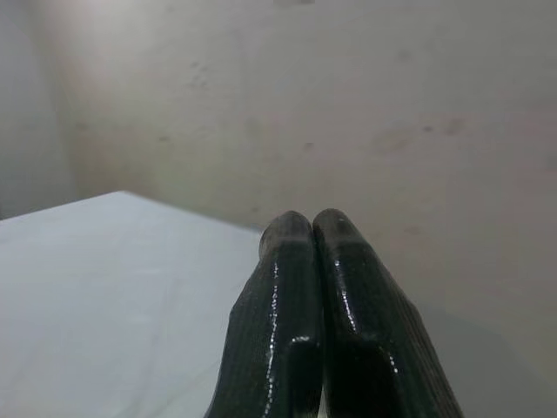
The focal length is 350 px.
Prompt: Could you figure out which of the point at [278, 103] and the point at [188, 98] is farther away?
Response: The point at [188, 98].

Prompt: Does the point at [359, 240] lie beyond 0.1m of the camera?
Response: Nope.

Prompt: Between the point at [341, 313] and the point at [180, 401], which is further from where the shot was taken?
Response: The point at [180, 401].

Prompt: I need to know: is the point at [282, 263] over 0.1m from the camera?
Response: Nope.

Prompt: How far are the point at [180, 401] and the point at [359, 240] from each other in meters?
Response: 0.249m.

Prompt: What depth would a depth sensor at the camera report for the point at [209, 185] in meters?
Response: 0.979m.

